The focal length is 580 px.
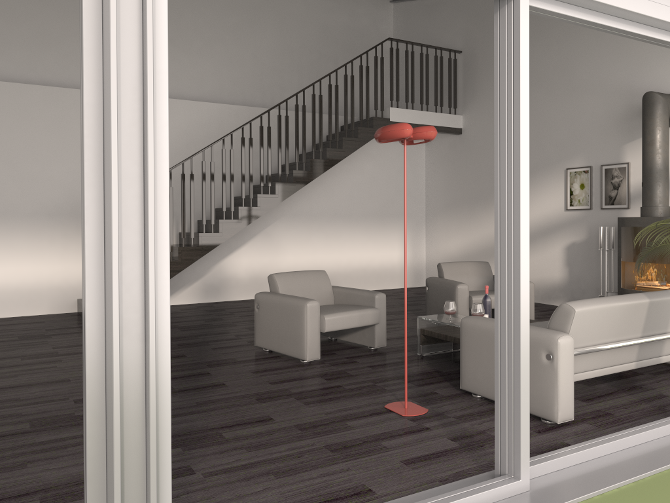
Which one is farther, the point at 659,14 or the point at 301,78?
the point at 301,78

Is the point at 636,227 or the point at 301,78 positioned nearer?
the point at 636,227

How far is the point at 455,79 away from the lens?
32.2ft

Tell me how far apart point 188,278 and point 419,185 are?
4.53 meters

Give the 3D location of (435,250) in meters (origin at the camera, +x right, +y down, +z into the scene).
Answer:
(1.82, 0.39, 10.52)

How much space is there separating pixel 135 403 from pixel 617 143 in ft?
23.8

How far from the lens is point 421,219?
10707mm

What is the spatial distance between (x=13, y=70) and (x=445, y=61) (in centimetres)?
686

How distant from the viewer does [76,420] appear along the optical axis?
3519 millimetres

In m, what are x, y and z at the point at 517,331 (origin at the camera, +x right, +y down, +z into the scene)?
(0.79, 0.44, 2.51)

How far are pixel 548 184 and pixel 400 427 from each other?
5.91 metres

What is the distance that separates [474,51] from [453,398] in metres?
7.17

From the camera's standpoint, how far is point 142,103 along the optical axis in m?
1.70

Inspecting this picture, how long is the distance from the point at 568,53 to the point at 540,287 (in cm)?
331

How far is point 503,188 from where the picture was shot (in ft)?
8.41

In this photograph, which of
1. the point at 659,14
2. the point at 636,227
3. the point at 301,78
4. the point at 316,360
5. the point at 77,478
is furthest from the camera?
the point at 301,78

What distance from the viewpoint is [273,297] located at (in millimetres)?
5216

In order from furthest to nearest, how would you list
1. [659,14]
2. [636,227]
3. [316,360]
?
1. [636,227]
2. [316,360]
3. [659,14]

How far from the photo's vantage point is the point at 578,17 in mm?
2774

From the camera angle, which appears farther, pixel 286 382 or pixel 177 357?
pixel 177 357

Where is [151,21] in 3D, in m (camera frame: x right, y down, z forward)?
(-0.53, -0.59, 1.66)

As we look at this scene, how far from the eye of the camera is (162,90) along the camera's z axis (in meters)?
1.73

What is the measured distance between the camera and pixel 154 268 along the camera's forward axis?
1.67m
